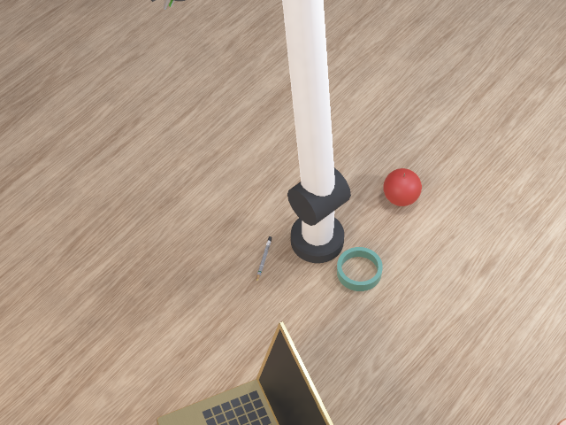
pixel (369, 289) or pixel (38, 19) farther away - Pixel (38, 19)
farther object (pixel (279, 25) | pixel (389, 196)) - Pixel (279, 25)
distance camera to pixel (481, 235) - 2.1 metres
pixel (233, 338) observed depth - 2.0 metres
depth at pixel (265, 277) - 2.0 metres
